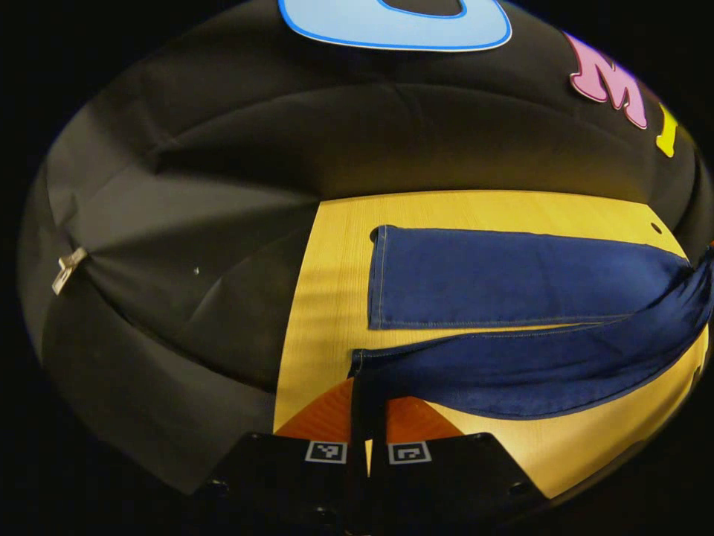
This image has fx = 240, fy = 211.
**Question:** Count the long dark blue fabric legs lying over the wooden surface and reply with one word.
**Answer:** Two

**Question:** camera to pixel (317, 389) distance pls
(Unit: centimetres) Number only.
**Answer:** 23.9

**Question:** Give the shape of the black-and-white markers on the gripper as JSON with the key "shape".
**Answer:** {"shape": "square"}

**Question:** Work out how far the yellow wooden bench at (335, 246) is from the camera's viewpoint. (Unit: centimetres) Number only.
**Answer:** 39.0

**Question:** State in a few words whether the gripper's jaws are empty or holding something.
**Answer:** Holding blue fabric

